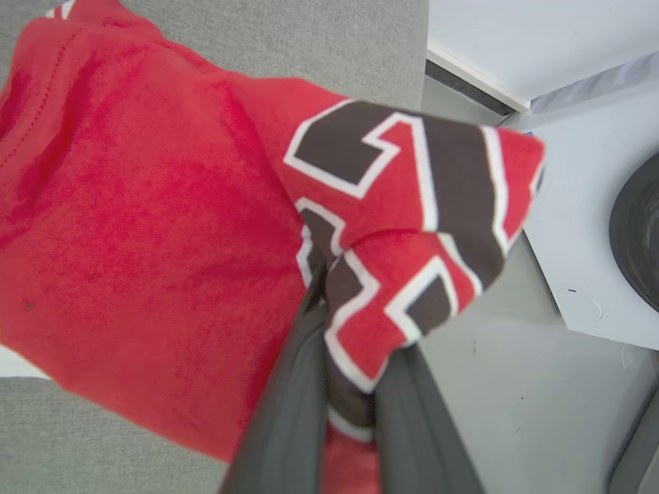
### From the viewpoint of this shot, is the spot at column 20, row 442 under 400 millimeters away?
yes

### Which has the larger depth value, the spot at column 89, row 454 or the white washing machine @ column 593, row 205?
the white washing machine @ column 593, row 205

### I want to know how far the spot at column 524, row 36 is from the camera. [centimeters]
57.8 centimeters

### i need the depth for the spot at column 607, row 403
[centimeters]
93.0 centimeters

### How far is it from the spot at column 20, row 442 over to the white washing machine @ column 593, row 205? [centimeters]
85.8 centimeters

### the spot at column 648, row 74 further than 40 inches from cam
no

